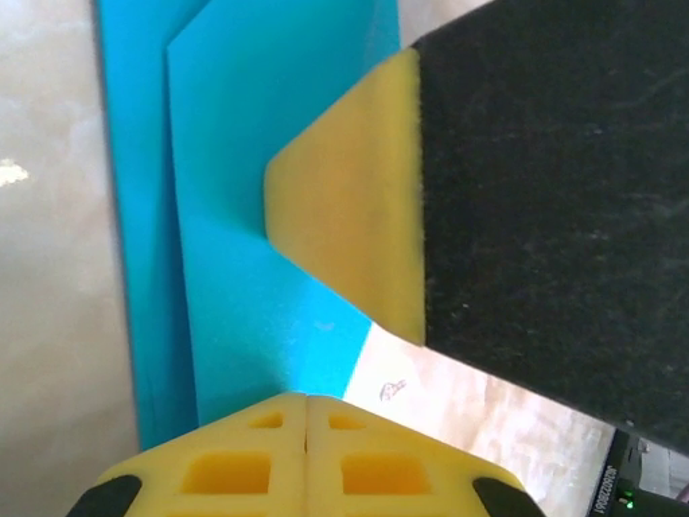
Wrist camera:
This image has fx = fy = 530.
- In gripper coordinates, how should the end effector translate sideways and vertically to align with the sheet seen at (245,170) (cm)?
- 1.3 centimetres left; 3.6 centimetres up
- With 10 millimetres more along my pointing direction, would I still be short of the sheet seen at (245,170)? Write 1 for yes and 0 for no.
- 1
